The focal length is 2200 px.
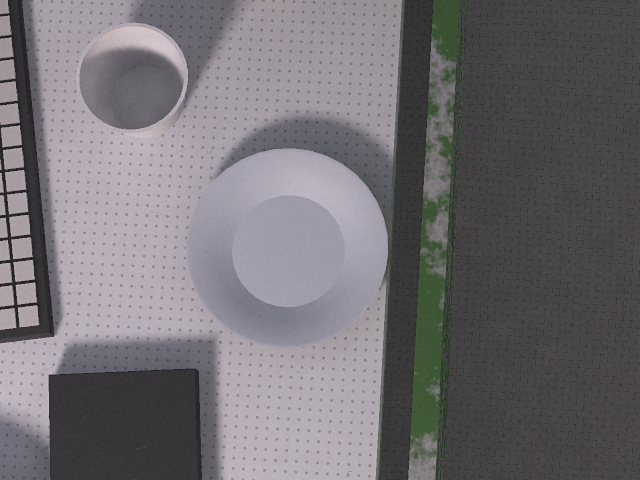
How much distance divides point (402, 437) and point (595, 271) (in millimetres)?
288

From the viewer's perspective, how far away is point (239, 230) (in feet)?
5.966

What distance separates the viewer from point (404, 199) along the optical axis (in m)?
2.519

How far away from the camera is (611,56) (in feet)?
8.303

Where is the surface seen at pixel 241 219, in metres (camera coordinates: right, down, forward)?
(-0.065, -0.017, 1.820)

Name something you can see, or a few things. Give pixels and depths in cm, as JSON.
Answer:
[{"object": "cup", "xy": [133, 80], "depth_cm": 184.4}]

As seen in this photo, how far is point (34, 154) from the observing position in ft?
6.006

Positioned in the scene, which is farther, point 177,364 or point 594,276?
point 594,276

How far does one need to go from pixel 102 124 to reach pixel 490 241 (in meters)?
0.838

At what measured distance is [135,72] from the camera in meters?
1.845

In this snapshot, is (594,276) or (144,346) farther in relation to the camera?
(594,276)

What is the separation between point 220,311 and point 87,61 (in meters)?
0.229

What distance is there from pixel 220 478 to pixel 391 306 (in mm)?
737

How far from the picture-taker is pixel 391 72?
1.836 metres

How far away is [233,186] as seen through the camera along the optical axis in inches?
71.38

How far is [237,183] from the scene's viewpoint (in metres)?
1.813

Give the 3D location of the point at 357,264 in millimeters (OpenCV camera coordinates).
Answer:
(31, 20, 1802)
